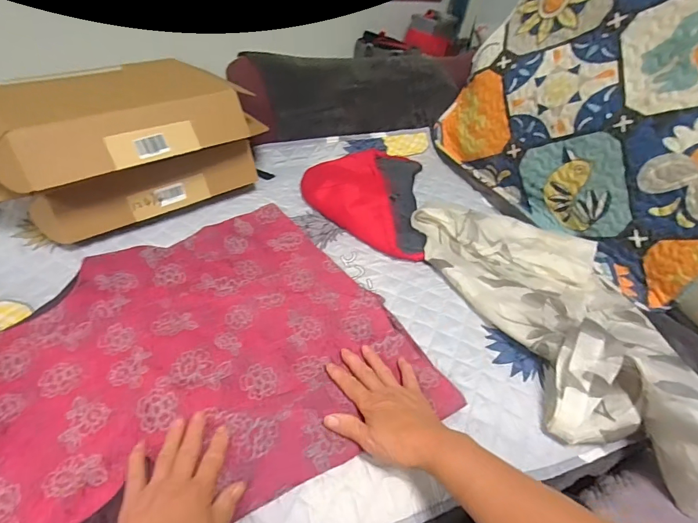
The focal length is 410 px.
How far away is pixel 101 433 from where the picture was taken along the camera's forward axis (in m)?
0.43

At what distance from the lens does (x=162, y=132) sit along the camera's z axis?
646 mm

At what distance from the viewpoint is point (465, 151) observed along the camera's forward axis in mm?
1133

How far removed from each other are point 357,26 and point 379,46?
185mm

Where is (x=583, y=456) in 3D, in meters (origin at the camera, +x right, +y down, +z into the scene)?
(0.301, 0.254, 0.565)

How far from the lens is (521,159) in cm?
100.5

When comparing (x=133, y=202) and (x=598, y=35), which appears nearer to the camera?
(x=133, y=202)

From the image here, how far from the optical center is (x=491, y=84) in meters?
1.06

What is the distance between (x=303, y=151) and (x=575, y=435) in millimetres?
786

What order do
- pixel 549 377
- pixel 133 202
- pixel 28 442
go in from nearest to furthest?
pixel 28 442
pixel 549 377
pixel 133 202

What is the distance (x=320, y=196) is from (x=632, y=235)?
1.943ft

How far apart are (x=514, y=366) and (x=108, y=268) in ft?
2.07

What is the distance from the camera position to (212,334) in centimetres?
55.8

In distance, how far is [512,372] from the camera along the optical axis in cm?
60.8

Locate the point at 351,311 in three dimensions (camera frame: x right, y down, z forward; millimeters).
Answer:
(1, 76, 628)

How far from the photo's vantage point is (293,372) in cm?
53.8

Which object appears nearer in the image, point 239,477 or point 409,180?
point 239,477

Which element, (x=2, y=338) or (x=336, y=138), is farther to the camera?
(x=336, y=138)

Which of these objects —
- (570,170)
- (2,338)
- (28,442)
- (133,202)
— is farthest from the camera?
(570,170)

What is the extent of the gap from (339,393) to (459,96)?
0.97 meters

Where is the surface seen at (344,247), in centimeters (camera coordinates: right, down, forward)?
(-1.1, -2.6, 75.4)

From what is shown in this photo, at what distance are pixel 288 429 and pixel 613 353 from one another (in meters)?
0.42

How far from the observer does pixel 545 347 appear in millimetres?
595
